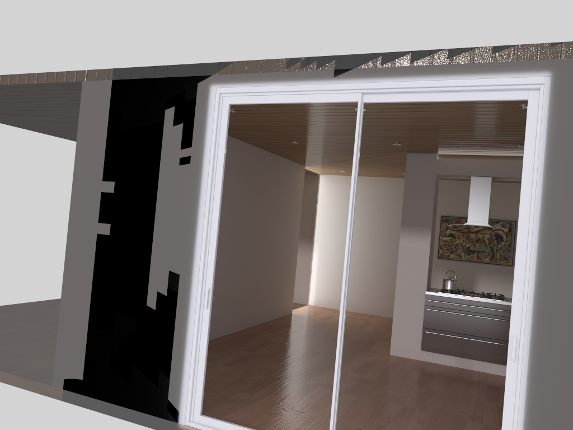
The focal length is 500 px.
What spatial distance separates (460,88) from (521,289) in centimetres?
129

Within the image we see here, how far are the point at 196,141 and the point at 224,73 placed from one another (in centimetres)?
57

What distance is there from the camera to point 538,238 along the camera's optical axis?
2.90 metres

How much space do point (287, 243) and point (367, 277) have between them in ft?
6.84

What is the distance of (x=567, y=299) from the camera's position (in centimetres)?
282

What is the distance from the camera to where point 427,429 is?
4.14m

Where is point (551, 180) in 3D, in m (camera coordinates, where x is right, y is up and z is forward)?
(1.54, 0.20, 2.89)

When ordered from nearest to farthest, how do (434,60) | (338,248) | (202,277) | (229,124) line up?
1. (434,60)
2. (202,277)
3. (229,124)
4. (338,248)

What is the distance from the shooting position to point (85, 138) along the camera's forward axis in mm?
4358

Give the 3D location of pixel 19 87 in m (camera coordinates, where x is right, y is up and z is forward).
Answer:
(-2.62, 1.25, 4.87)

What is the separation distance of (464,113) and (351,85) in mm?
1454

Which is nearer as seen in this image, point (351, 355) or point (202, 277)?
point (202, 277)

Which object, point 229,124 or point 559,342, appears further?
point 229,124

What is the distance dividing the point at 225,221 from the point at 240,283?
105 cm

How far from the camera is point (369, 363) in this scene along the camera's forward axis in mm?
6085

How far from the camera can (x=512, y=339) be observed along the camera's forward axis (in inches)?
117

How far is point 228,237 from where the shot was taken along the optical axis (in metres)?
6.76

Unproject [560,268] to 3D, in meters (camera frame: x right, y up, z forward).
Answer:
(1.57, -0.31, 2.84)

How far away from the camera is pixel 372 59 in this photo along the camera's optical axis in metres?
3.35

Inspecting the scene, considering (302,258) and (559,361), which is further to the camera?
(302,258)

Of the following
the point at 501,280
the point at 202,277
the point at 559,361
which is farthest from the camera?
the point at 501,280

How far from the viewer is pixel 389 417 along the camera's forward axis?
4322 mm

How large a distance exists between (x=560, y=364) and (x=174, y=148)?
304cm
